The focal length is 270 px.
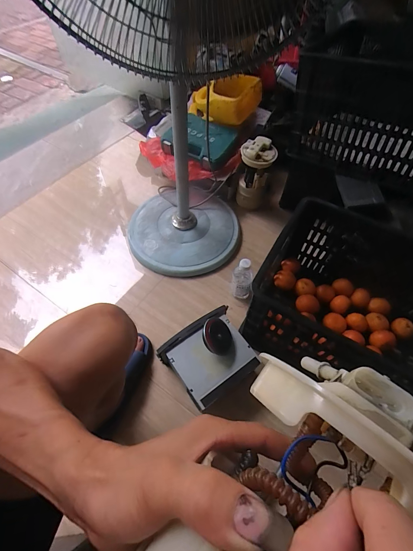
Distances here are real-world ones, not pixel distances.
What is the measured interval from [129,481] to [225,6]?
1.498 ft

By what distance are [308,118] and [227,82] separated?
30.6 centimetres

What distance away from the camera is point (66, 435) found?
19.7cm

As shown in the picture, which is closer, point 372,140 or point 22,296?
point 372,140

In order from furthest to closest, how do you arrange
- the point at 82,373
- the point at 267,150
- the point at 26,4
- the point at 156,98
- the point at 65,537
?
the point at 26,4 > the point at 156,98 > the point at 267,150 > the point at 65,537 > the point at 82,373

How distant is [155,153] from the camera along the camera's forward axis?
3.327ft

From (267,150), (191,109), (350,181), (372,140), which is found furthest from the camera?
(191,109)

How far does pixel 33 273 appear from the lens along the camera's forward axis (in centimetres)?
86.2

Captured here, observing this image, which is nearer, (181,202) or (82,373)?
(82,373)

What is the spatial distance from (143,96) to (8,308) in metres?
0.95

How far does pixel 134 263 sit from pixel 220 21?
682mm

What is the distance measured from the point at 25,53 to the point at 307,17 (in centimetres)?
209.8

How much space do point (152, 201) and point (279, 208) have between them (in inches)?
19.09

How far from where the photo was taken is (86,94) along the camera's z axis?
5.214 ft

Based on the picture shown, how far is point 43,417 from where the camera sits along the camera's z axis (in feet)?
0.69

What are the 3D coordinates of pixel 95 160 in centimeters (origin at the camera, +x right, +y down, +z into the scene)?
(-47.1, -48.7, 114.5)

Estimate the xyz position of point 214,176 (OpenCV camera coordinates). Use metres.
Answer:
(0.029, -0.342, 0.937)

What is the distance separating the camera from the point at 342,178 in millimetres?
786

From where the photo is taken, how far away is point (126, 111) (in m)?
1.32

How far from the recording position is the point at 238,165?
938 millimetres

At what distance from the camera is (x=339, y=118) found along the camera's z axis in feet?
2.33

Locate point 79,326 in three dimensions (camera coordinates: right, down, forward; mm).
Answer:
(-140, 56, 298)

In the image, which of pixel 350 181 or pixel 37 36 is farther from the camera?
pixel 37 36
